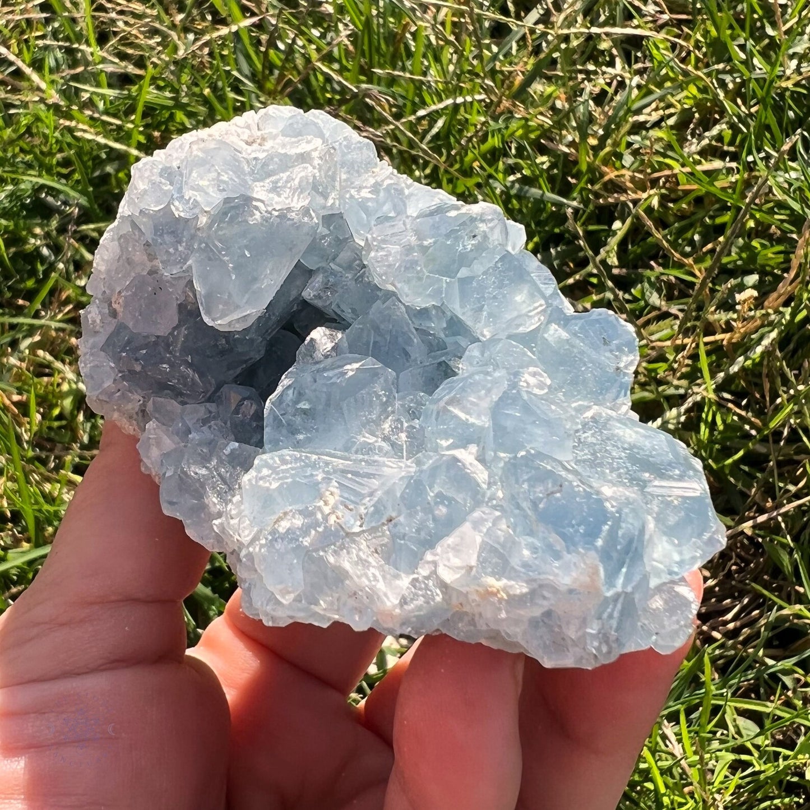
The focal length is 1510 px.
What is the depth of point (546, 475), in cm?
19.1
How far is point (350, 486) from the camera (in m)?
0.195
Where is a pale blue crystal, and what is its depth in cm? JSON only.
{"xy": [387, 402], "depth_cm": 20.4}
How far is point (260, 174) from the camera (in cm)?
21.1
